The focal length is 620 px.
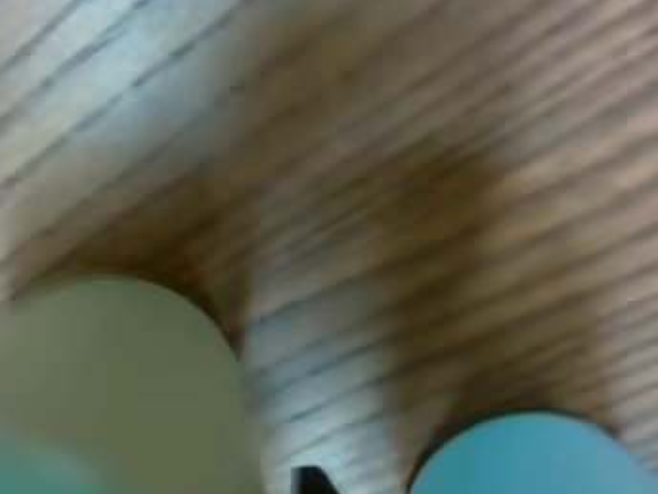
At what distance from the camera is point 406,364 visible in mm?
147

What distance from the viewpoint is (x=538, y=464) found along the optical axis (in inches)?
5.27

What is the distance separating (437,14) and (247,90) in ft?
0.125

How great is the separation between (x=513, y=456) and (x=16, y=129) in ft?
0.411

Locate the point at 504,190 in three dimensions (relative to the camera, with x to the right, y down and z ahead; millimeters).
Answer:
(36, -11, 134)

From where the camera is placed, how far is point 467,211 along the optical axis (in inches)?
5.31

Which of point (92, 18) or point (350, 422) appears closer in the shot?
point (92, 18)

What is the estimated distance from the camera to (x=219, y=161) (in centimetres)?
12.6

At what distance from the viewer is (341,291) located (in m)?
0.139

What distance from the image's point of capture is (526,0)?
121mm

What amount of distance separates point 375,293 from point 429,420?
3.7 cm

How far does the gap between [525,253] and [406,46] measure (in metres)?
0.051

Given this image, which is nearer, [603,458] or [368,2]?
[368,2]

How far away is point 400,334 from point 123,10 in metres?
0.089

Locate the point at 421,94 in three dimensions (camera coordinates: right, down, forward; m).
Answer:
(0.018, -0.029, 0.125)

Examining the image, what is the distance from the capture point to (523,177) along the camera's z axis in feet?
0.437

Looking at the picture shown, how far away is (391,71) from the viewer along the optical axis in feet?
0.404

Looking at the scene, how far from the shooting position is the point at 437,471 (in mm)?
149

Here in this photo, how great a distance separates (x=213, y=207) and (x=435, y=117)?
4.8 centimetres

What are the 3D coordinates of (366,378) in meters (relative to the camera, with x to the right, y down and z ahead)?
(0.008, 0.031, 0.147)
